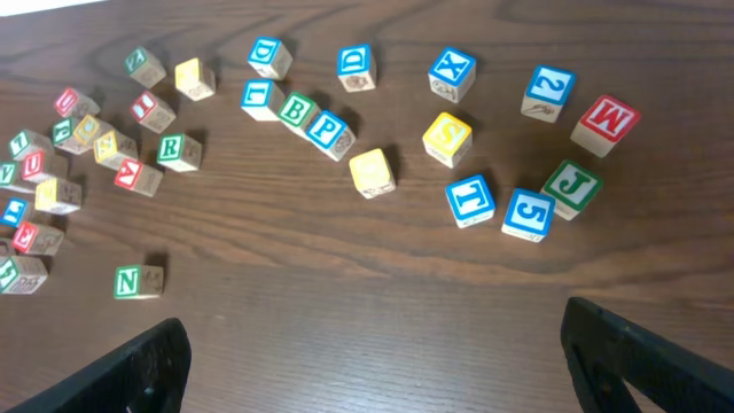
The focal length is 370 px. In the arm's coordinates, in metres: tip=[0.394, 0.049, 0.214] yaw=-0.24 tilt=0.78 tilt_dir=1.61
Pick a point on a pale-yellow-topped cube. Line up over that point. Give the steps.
Pale-yellow-topped cube: pixel (447, 138)
Spot straight below the gripper: (437, 330)
Error right in the picture ≈ 0.020 m
Error up in the picture ≈ 0.149 m
Picture right, in the arm's axes = (cos(yaw), sin(yaw)) = (cos(-0.24), sin(-0.24)) = (0.971, -0.238)
Picture up, in the arm's axes = (-sin(yaw), cos(yaw)) = (0.238, 0.971)
Move = error right · picture right + error up · picture up = 0.020 · (0.971, -0.238) + 0.149 · (0.238, 0.971) = (0.055, 0.140) m
New position = tip + move = (0.394, 0.049) + (0.055, 0.140) = (0.449, 0.189) m
Length of the move = √(0.055² + 0.140²) = 0.150 m
Already lined up (within 0.02 m)? 0.150 ≥ 0.02, so no
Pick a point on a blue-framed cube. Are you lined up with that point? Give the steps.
Blue-framed cube: pixel (467, 193)
Spot straight below the gripper: (437, 330)
Error right in the picture ≈ 0.032 m
Error up in the picture ≈ 0.101 m
Picture right, in the arm's axes = (cos(yaw), sin(yaw)) = (cos(-0.24), sin(-0.24)) = (0.971, -0.238)
Picture up, in the arm's axes = (-sin(yaw), cos(yaw)) = (0.238, 0.971)
Move = error right · picture right + error up · picture up = 0.032 · (0.971, -0.238) + 0.101 · (0.238, 0.971) = (0.055, 0.090) m
New position = tip + move = (0.394, 0.049) + (0.055, 0.090) = (0.449, 0.139) m
Length of the move = √(0.055² + 0.090²) = 0.105 m
Lined up (within 0.02 m)? 0.105 ≥ 0.02, so no
